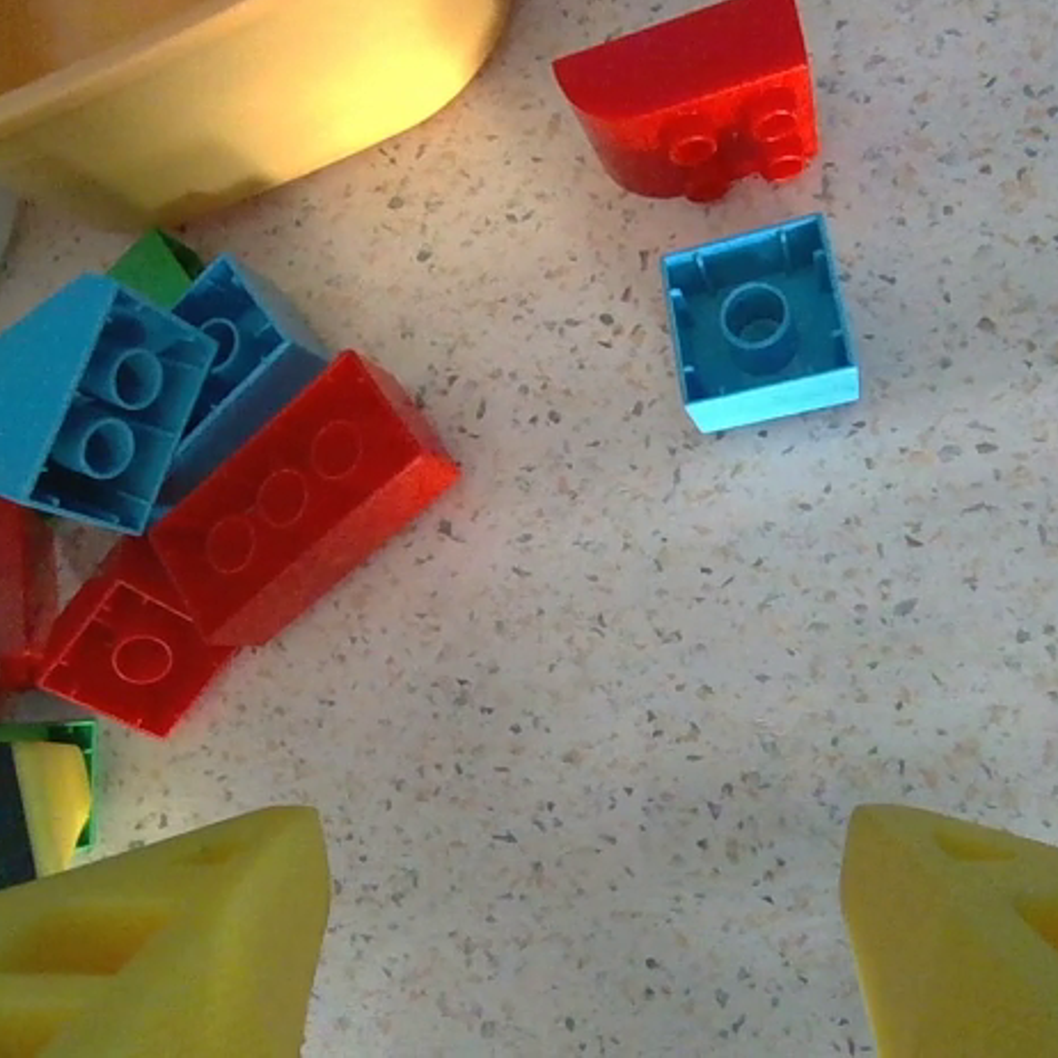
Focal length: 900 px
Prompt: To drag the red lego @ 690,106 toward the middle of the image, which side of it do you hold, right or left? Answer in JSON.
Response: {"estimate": "left"}

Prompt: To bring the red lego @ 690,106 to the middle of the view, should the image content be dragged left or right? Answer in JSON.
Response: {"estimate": "left"}

